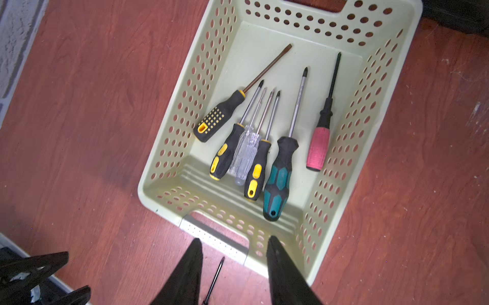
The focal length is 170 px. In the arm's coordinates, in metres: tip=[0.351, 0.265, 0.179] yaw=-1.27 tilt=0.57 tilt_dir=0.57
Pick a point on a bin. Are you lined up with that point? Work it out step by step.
Bin: pixel (264, 37)
Spot straight below the gripper: (257, 199)
Gap right in the image: about 0.012 m
Gap up in the image: about 0.231 m
Image right, in the arm's axes = (cos(yaw), sin(yaw)) = (cos(-1.27), sin(-1.27)) = (0.296, -0.955)
Image up, in the arm's axes = (-sin(yaw), cos(yaw)) = (0.955, 0.296)
Move = gap right * image right + gap up * image up = 0.012 * (0.296, -0.955) + 0.231 * (0.955, 0.296) = (0.224, 0.057) m
Target = tip + move = (0.351, 0.265) + (0.224, 0.057) = (0.575, 0.322) m
Length of the move = sqrt(0.224^2 + 0.057^2) = 0.231 m
Lined up (within 0.02 m)? 0.231 >= 0.02, so no
